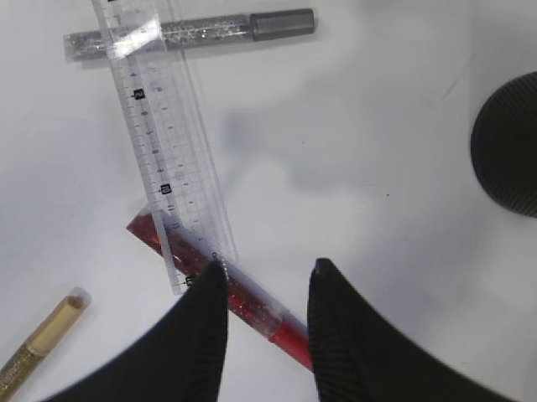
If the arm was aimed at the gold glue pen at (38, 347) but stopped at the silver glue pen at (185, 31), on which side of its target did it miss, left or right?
Right
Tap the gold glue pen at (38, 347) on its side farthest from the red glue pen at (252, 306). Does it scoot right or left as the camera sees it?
Right
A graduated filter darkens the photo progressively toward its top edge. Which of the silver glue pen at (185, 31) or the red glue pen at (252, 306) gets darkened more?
The silver glue pen
